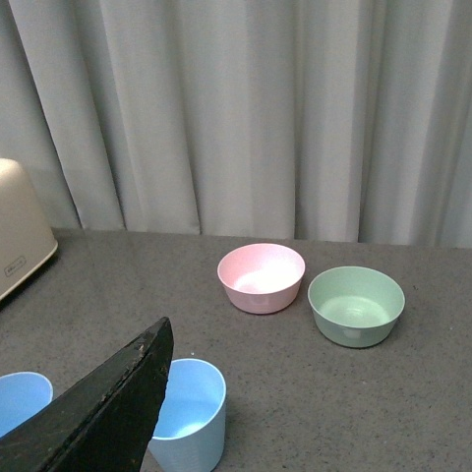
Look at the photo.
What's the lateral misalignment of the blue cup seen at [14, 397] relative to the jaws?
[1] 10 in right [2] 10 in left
[2]
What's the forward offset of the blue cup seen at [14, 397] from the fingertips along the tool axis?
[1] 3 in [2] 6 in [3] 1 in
[2]
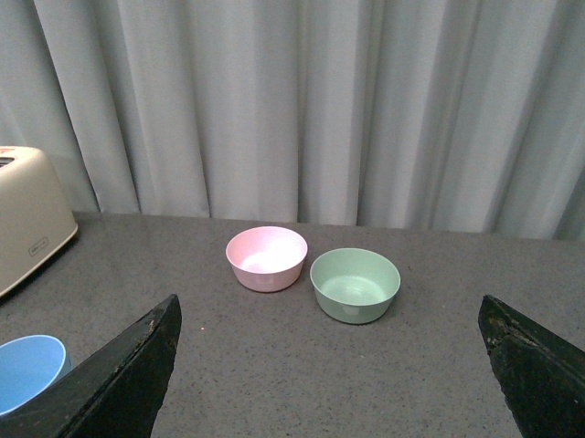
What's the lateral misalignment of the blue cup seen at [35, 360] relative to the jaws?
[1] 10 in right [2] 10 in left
[2]
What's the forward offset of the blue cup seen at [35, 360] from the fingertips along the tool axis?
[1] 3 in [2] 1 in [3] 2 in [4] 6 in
[4]
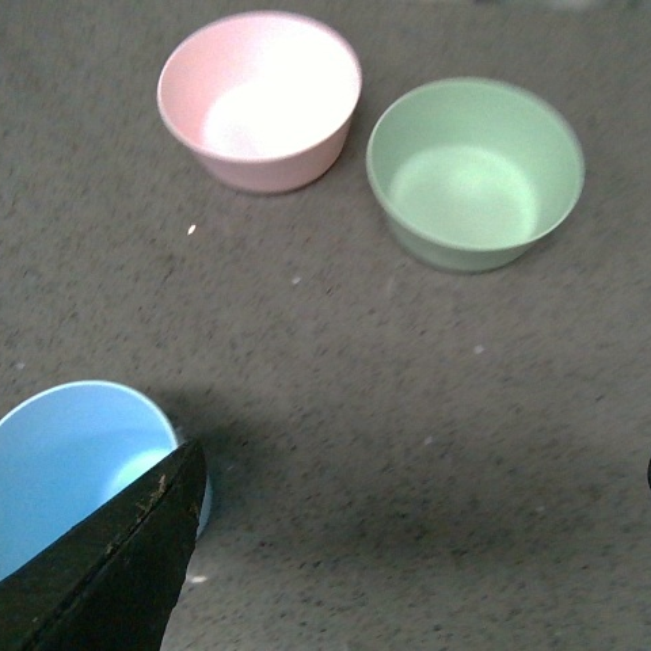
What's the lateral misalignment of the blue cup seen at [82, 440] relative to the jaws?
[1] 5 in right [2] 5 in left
[2]
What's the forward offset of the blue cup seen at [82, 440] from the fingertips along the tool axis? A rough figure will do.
4 in.
